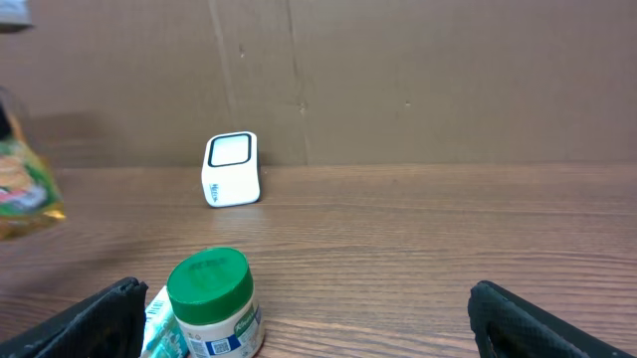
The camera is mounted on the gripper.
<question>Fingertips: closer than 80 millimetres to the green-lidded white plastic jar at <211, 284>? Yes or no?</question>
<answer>no</answer>
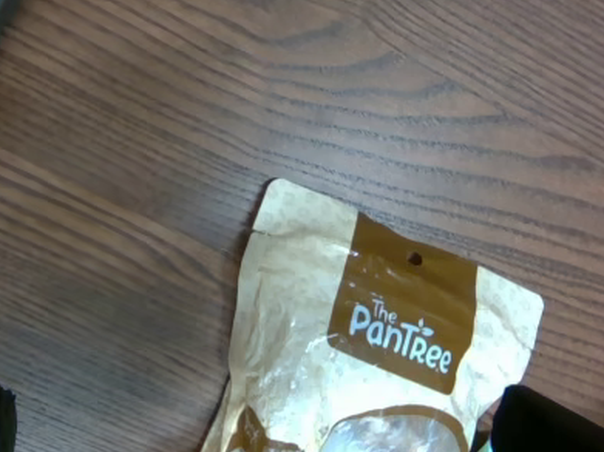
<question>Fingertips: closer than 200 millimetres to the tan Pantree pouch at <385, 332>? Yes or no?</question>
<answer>yes</answer>
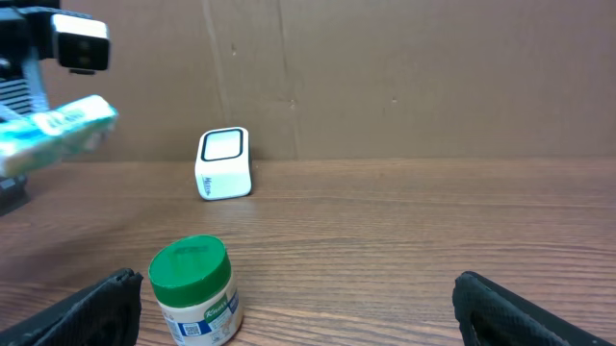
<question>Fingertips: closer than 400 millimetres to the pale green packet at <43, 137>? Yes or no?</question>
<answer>yes</answer>
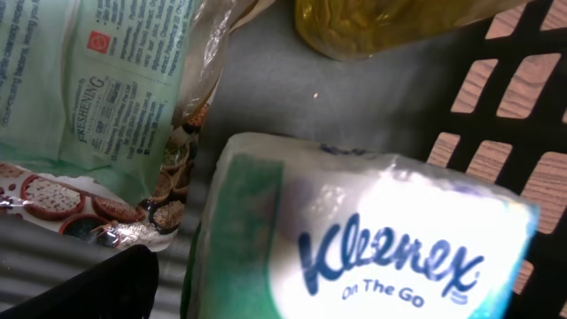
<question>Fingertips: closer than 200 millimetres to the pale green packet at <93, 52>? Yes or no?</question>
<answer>yes</answer>
